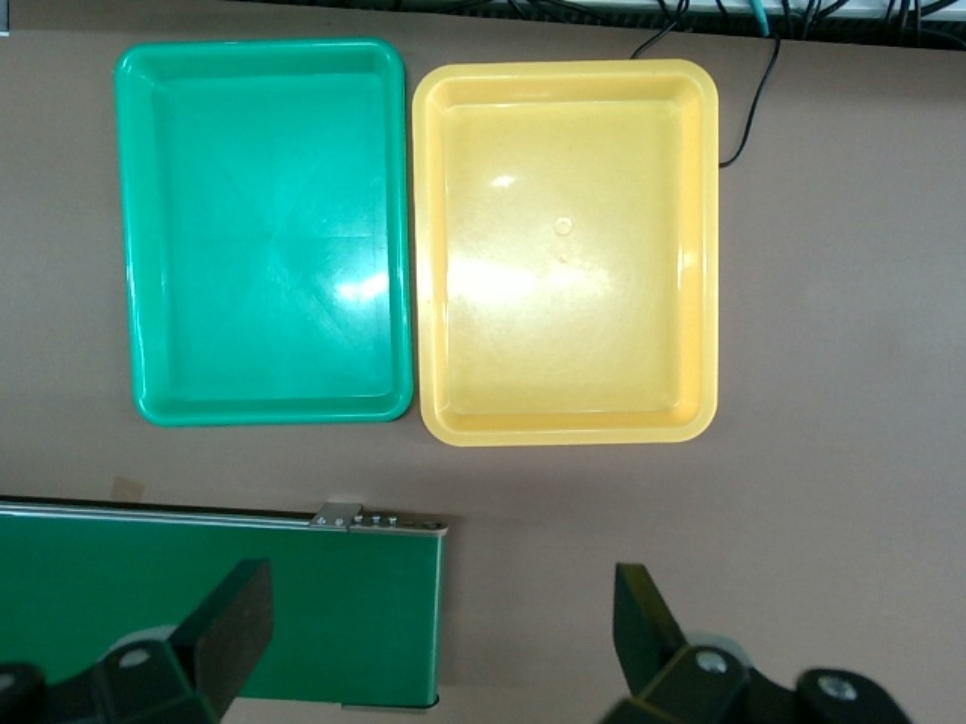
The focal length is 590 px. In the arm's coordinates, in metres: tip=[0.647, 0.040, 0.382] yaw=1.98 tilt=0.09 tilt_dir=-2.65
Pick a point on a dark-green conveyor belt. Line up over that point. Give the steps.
Dark-green conveyor belt: pixel (355, 619)
Spot straight below the gripper: (474, 419)
Gap right in the picture ≈ -0.100 m
Gap up in the picture ≈ -0.164 m
Picture right, in the arm's axes = (cos(yaw), sin(yaw)) = (cos(1.98), sin(1.98)) = (-0.398, 0.917)
Picture up, in the arm's axes = (-sin(yaw), cos(yaw)) = (-0.917, -0.398)
Move = gap right · picture right + gap up · picture up = -0.100 · (-0.398, 0.917) + (-0.164) · (-0.917, -0.398) = (0.190, -0.026) m
Target = tip + move = (0.647, 0.040) + (0.190, -0.026) = (0.837, 0.014) m
Length of the move = √(0.190² + (-0.026)²) = 0.192 m
Lined up before the move (within 0.02 m)? 0.192 ≥ 0.02, so no
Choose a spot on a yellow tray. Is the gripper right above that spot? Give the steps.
Yellow tray: pixel (566, 249)
Spot straight below the gripper: (474, 419)
Gap right in the picture ≈ 0.087 m
Gap up in the picture ≈ 0.154 m
Picture right, in the arm's axes = (cos(yaw), sin(yaw)) = (cos(1.98), sin(1.98)) = (-0.398, 0.917)
Picture up, in the arm's axes = (-sin(yaw), cos(yaw)) = (-0.917, -0.398)
Move = gap right · picture right + gap up · picture up = 0.087 · (-0.398, 0.917) + 0.154 · (-0.917, -0.398) = (-0.176, 0.018) m
Target = tip + move = (0.647, 0.040) + (-0.176, 0.018) = (0.471, 0.058) m
Length of the move = √((-0.176)² + 0.018²) = 0.177 m
Lined up (within 0.02 m)? 0.177 ≥ 0.02, so no
